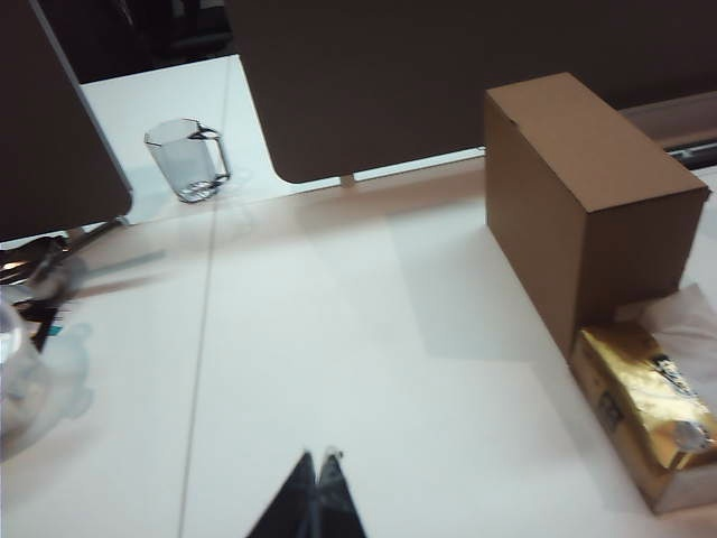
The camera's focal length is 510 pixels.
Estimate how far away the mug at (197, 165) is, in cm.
73.2
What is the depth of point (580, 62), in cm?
68.3
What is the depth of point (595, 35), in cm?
66.2
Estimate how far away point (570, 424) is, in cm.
42.9
